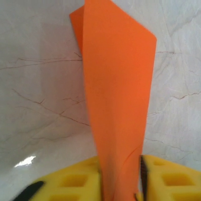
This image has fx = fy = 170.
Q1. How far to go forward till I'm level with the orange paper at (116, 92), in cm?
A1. 4.5 cm

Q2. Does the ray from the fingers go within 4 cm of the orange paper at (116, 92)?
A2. yes

